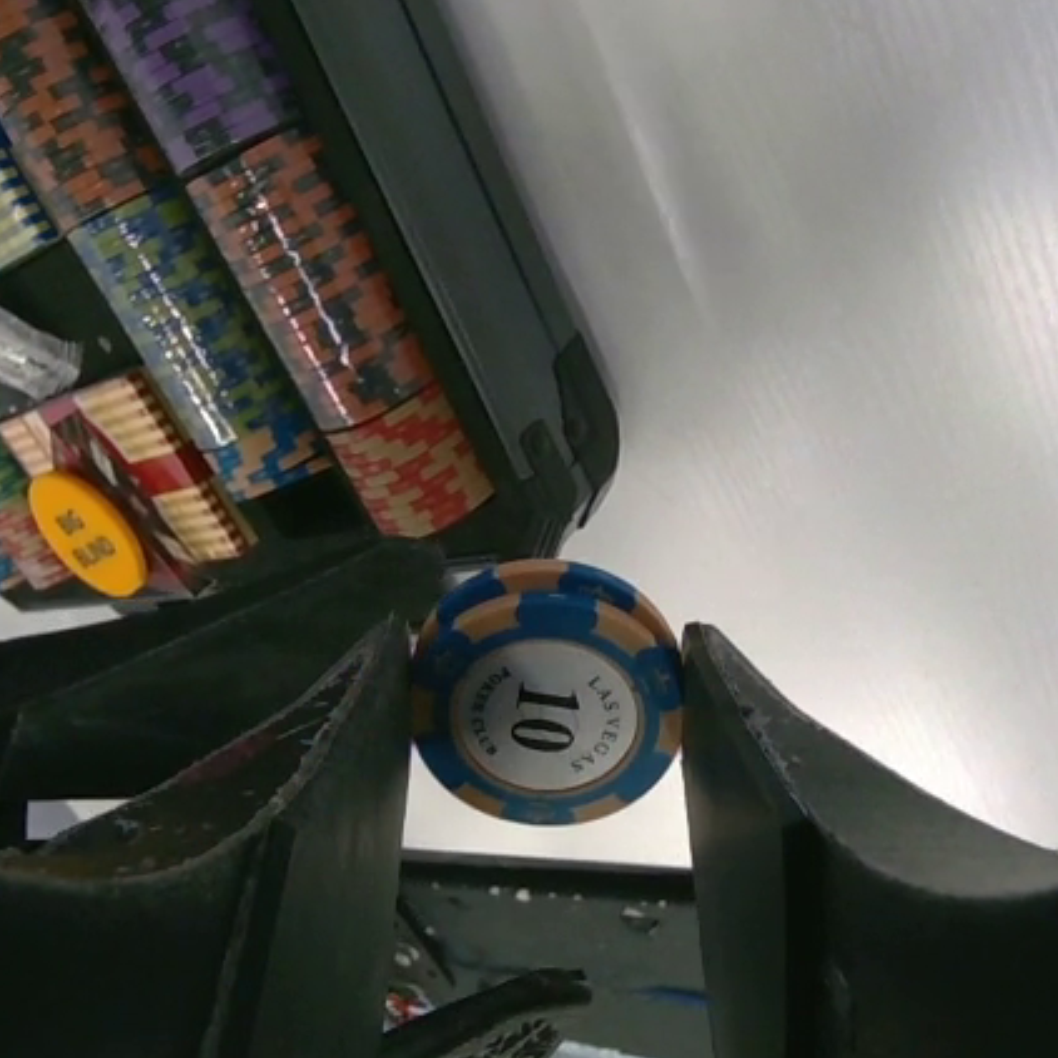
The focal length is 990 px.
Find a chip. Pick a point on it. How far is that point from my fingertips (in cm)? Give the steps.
Where the fingertips would meet: pixel (554, 641), depth ≈ 14.9 cm
Chip: pixel (542, 693), depth ≈ 13.7 cm
Ahead = object depth - fingertip depth = 13.7 - 14.9 = -1.2 cm
Right of the fingertips ≈ -0.1 cm
Down from the fingertips ≈ 0.6 cm
Total distance = √(ahead² + right² + down²) = √((-1.2)² + (-0.1)² + 0.6²) = 1.3 cm
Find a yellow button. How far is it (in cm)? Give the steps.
Pixel: (86, 530)
Edges: (34, 479), (142, 587)
Size in the image = √((142 - 34)² + (587 - 479)²) = 153 px
True size ≈ 5.0 cm
Depth = focal length · true size / size in the image = 990 · 5.0 / 153 = 32.4 cm
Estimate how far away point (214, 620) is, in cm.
16.8
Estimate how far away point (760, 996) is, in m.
0.05
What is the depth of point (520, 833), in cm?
44.2
